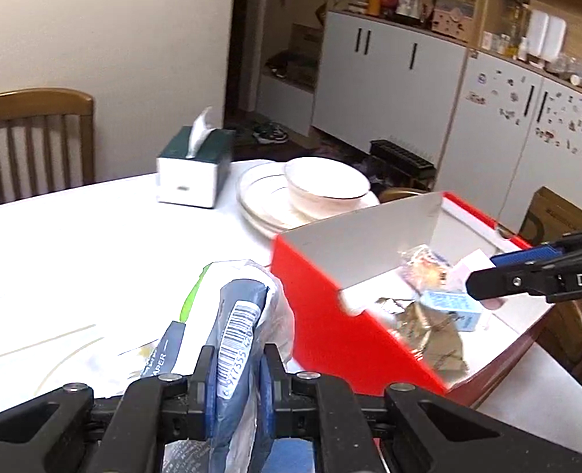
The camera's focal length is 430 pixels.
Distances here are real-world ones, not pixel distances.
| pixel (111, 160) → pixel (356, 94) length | 165.5 centimeters |
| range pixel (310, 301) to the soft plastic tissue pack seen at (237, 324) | 23.4 centimeters |
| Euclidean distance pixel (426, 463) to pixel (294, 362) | 35.4 centimeters |
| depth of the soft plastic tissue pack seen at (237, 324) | 14.1 centimeters |
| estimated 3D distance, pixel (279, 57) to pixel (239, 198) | 272.7 centimeters |
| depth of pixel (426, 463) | 6.6 centimeters |
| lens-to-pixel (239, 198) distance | 56.7 centimeters |
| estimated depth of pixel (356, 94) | 249.4 centimeters |
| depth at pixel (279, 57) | 298.7 centimeters |
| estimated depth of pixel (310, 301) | 37.1 centimeters |
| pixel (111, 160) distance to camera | 129.7 centimeters |
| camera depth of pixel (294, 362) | 41.0 centimeters |
